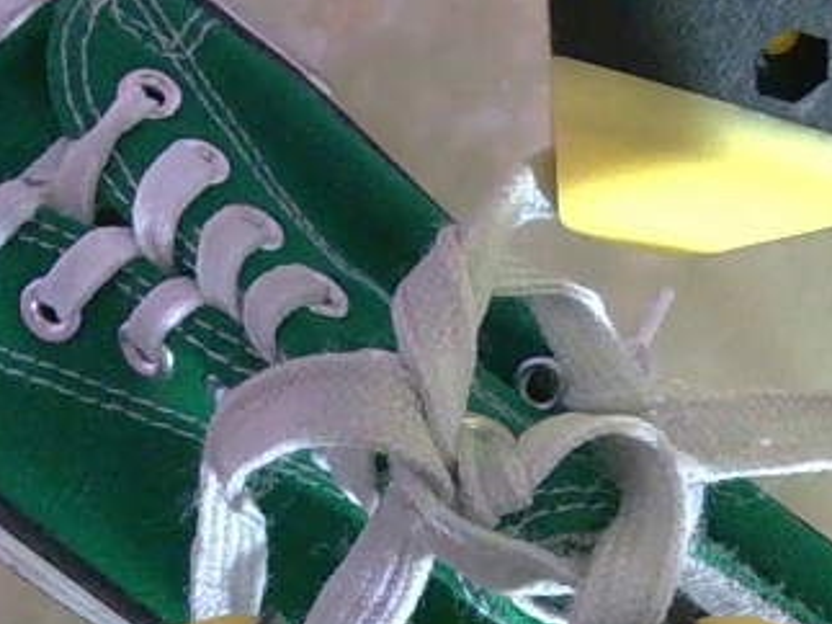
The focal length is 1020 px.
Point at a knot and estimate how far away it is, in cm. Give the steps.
Pixel: (490, 473)
Opposite edges: (494, 421), (494, 524)
Span in pixels = 524 - 421 = 103 px
Physical span ≈ 1.0 cm
Depth = focal length * physical span / span in pixels = 1020 * 1.0 / 103 = 9.9 cm
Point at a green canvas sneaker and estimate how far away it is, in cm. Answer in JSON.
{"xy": [137, 310], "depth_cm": 13.9}
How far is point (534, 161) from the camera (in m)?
0.110
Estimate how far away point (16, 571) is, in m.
0.154
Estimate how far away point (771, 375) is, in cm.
17.6
